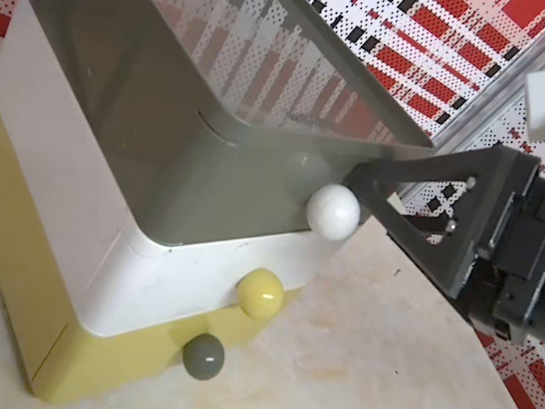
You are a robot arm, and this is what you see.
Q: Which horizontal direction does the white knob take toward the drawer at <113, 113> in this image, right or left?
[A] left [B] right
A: A
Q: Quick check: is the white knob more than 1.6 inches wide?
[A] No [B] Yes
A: A
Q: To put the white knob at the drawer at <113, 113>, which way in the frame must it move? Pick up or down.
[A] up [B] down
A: A
